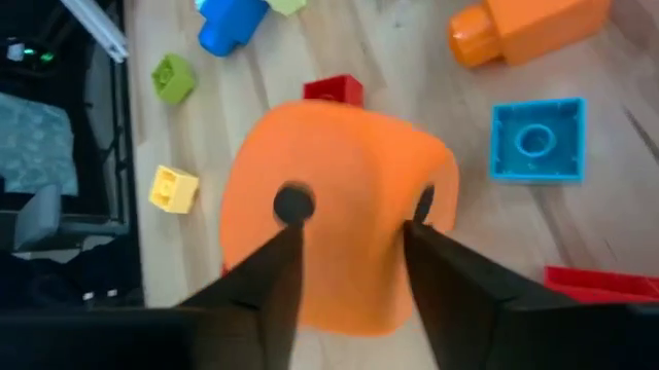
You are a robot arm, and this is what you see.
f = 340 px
Suppose the yellow block seen at (175,186) got nudged directly away from the small blue block seen at (539,127). Would it move to the left or right in the image?
Answer:
left
If this shot were displayed unmirrored, unlike a selfie preview, is the small blue block seen at (539,127) on the left or right of the yellow block seen at (175,186)?
Answer:
right
To bring the camera into contact with one of the yellow block seen at (175,186) or the small blue block seen at (539,127), which needs more travel?
Answer:
the yellow block
Would a student be correct in claiming the camera is closer to the yellow block seen at (175,186) than to the small blue block seen at (539,127)?
Answer:
no
